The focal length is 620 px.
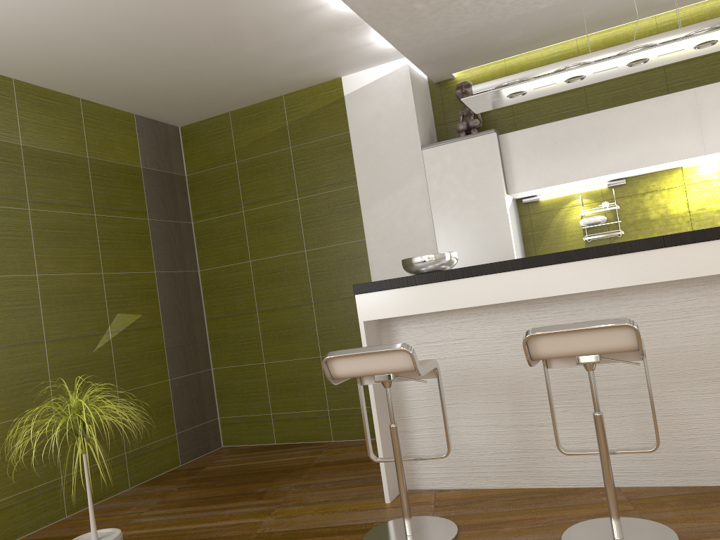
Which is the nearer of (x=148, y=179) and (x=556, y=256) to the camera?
(x=556, y=256)

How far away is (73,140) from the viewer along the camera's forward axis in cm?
430

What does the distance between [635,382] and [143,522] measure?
2712 millimetres

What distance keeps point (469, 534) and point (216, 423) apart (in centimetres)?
306

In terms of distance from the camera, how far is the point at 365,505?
3.22 metres

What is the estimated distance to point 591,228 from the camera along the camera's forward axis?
4.49 metres

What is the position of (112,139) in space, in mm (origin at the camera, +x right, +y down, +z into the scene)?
(-1841, -969, 4632)

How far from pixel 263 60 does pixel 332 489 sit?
280cm

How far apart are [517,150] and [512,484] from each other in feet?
7.53

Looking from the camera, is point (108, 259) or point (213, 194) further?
point (213, 194)

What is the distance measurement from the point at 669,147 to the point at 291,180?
2693 millimetres

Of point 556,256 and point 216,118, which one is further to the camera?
point 216,118

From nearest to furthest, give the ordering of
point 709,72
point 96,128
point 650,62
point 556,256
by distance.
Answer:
point 556,256, point 650,62, point 709,72, point 96,128

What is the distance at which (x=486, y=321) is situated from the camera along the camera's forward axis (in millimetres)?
3184

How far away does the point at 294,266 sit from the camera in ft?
16.2

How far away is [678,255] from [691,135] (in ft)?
5.49

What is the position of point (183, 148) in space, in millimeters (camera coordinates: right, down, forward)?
(-1522, -1044, 5367)

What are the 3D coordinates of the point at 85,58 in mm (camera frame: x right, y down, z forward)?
(-1673, -1292, 3800)

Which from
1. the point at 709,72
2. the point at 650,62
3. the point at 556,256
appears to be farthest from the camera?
the point at 709,72

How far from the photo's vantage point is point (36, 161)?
400cm

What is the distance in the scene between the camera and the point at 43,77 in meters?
3.99

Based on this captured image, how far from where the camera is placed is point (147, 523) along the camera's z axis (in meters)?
3.45

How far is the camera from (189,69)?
13.8ft
